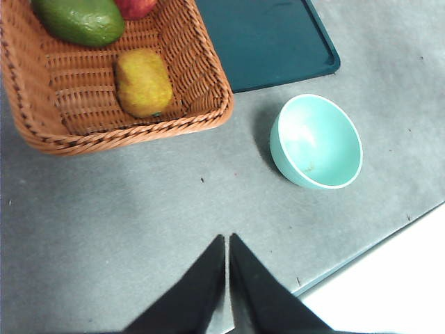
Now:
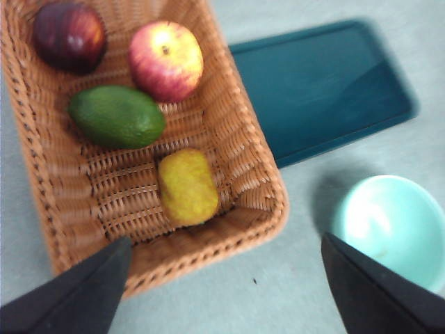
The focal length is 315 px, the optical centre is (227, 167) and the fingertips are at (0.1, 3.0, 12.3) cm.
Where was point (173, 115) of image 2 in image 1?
[132, 32]
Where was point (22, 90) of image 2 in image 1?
out of view
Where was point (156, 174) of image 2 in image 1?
[113, 77]
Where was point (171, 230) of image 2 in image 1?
[126, 126]
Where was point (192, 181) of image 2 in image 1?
[149, 70]
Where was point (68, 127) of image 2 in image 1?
[30, 22]
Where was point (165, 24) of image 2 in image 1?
out of view
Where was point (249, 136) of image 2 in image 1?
[200, 45]
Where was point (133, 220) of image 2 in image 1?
[90, 113]
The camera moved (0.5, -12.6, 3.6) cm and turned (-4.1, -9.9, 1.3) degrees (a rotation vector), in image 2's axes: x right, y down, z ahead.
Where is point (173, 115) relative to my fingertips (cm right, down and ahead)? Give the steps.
Same point in image 1: (132, 32)
Lens distortion: small
Corrected for the turn = (132, 32) rotated by (4.1, 9.9, -1.3) degrees = (184, 12)
Parallax in y = 12 − 115 = -103 px
Pixels from centre = 12 − 167 = -155 px
Depth = (focal length × move down − pixels from centre × move ahead) ÷ parallax = (315 × (-12.6) − (-155) × 3.6) ÷ (-103) = (-3969 − (-558)) ÷ (-103) = -3411 ÷ (-103) = 33.1 cm
Right of the camera = (x − centre x) × depth ÷ focal length = (173 − 227) × 33.1 ÷ 315 = -5.7 cm
Down from the camera = (y − centre y) × depth ÷ focal length = (115 − 167) × 33.1 ÷ 315 = -5.5 cm
From the fingertips = (right, down, depth) − fingertips = (-5.7, -5.5, 33.1) − (0.1, 3.0, 12.3) = (-5.8, -8.5, 20.8) cm
Between the fingers? no
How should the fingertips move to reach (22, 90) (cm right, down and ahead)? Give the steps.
Same point in image 1: out of view, so can't triangulate
Depth by eye ≈ 25.8 cm
Right of the camera = (x − centre x) × depth ÷ focal length = (22 − 227) × 25.8 ÷ 315 = -16.8 cm
Down from the camera = (y − centre y) × depth ÷ focal length = (90 − 167) × 25.8 ÷ 315 = -6.3 cm
From the fingertips = (right, down, depth) − fingertips = (-16.8, -6.3, 25.8) − (0.1, 3.0, 12.3) = (-16.9, -9.3, 13.5) cm
Between the fingers? no
